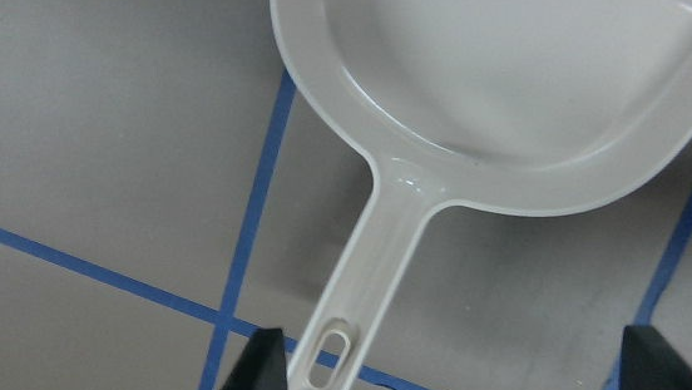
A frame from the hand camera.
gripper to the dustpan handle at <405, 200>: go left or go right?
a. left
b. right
a
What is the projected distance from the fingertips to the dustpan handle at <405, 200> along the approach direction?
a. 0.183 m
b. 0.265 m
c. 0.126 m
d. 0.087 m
c
